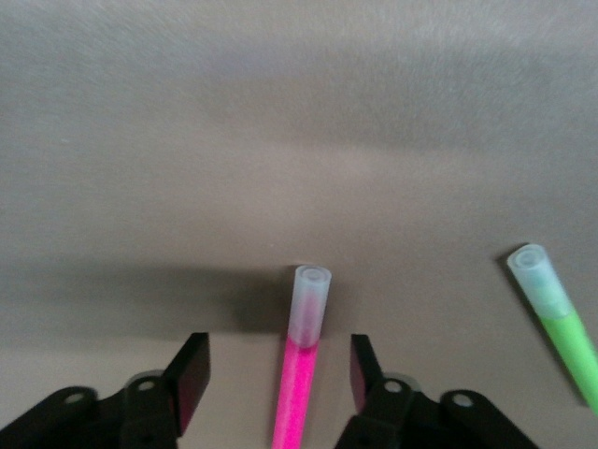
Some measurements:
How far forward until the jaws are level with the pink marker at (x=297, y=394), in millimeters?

approximately 14 mm

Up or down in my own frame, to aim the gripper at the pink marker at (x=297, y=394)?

down

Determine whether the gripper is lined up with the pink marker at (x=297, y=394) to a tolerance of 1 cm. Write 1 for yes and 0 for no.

0

